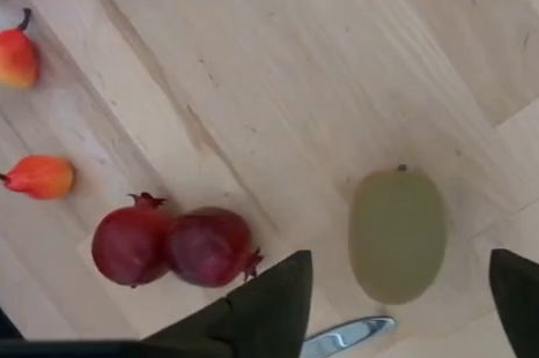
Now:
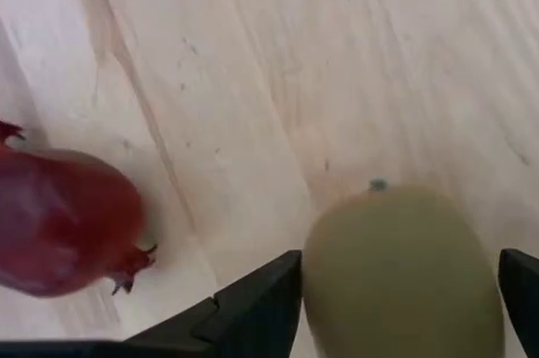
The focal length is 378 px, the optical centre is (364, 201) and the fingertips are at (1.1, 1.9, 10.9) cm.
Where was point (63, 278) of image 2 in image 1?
[223, 276]
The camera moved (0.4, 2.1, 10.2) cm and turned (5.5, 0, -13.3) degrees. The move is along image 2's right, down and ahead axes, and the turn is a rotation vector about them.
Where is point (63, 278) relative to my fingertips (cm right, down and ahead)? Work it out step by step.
Match in image 1: (223, 276)
Lens distortion: small
With the camera's turn undone = (223, 276) rotated by (-5.5, 0, 13.3) degrees = (202, 279)
Shift in x = 202 - 63 = 139 px
Pixels from centre = 202 - 364 = -162 px
Depth = (focal length * move right - pixels from centre * move ahead) / shift = (378 * 0.4 - (-162) * 10.2) / 139 = (151.2 - (-1652.4)) / 139 = 1803.6 / 139 = 13.0 cm
Right of the camera = (x - centre x) * depth / focal length = (63 - 364) * 13.0 / 378 = -10.4 cm
Down from the camera = (y - centre y) * depth / focal length = (278 - 201) * 13.0 / 378 = 2.6 cm
From the fingertips = (right, down, depth) - fingertips = (-10.4, 2.6, 13.0) - (1.1, 1.9, 10.9) = (-11.5, 0.7, 2.1) cm
Between the fingers? no
